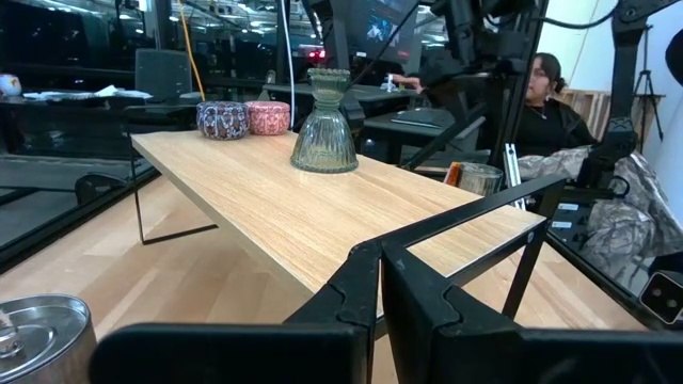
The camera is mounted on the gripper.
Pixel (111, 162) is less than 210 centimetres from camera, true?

nope

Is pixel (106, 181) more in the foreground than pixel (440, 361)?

nope

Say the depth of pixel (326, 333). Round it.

The camera is 3 centimetres from pixel (326, 333).

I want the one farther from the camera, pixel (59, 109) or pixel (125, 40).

Pixel (125, 40), it's more distant.

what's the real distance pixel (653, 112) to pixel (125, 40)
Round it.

My estimate is 524 centimetres.

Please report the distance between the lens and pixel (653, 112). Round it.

Its depth is about 343 centimetres.

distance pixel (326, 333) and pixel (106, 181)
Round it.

69 centimetres

